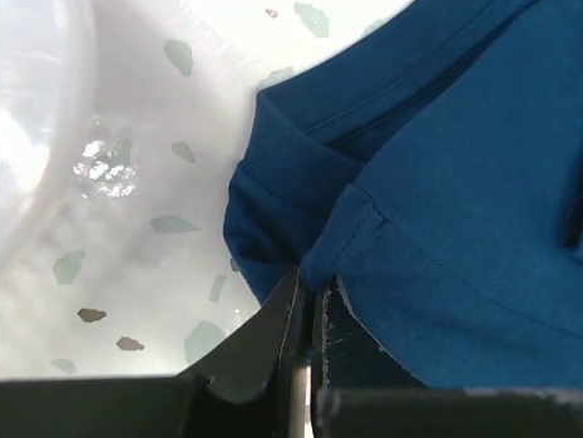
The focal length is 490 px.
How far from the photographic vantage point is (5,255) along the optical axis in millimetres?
168

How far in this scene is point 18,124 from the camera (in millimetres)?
146

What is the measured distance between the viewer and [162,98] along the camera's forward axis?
6.25 inches

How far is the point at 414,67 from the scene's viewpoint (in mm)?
156

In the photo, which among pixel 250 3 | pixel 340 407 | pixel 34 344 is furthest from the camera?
pixel 34 344

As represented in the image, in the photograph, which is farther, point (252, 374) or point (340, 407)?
point (252, 374)

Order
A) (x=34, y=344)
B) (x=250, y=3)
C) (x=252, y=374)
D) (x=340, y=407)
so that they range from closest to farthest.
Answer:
1. (x=340, y=407)
2. (x=252, y=374)
3. (x=250, y=3)
4. (x=34, y=344)

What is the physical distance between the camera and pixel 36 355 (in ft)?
0.578

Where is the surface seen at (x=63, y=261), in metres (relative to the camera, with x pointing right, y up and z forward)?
(-0.075, -0.014, 0.169)

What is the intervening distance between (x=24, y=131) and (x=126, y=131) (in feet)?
0.091

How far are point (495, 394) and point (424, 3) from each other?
5.86 inches

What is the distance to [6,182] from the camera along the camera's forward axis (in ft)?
0.522

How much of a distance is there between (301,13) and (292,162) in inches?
1.88

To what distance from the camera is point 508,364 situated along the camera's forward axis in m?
0.181

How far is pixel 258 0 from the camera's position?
0.153 meters

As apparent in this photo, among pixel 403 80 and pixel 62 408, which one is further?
pixel 403 80

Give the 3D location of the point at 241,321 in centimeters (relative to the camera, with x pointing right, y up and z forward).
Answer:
(-1.7, -3.6, 17.7)

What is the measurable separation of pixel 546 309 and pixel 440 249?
50 millimetres

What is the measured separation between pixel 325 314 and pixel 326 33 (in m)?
0.094

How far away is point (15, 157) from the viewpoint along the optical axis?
152mm

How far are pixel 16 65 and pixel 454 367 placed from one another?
0.172 metres

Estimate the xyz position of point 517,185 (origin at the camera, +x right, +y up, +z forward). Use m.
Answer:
(0.080, 0.012, 0.166)

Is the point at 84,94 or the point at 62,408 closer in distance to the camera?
the point at 62,408
